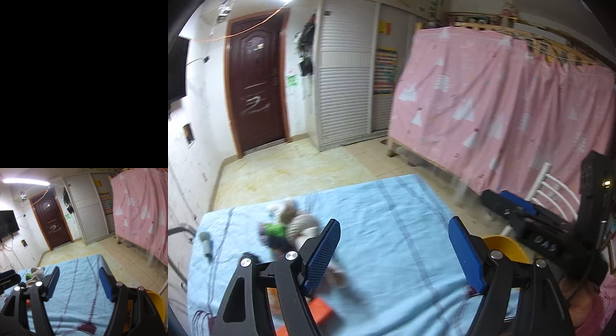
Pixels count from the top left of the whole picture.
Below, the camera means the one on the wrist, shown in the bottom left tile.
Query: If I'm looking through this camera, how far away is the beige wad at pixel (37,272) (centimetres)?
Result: 28.9 cm from the camera.
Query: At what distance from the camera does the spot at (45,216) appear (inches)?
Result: 87.7 in from the camera.
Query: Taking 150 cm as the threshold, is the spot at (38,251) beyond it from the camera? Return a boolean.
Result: True
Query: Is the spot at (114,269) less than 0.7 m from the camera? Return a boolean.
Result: False
